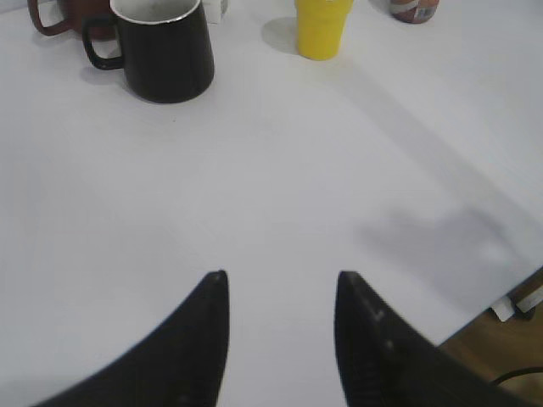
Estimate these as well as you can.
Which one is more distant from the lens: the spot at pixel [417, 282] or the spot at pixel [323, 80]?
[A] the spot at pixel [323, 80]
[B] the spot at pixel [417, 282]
[A] the spot at pixel [323, 80]
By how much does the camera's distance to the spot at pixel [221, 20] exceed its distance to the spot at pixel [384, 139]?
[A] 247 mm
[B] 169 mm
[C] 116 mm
[C] 116 mm
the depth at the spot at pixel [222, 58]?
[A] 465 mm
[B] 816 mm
[A] 465 mm
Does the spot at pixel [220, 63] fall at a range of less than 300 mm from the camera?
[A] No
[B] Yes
[A] No
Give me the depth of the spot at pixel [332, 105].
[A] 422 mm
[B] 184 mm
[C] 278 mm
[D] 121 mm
[A] 422 mm
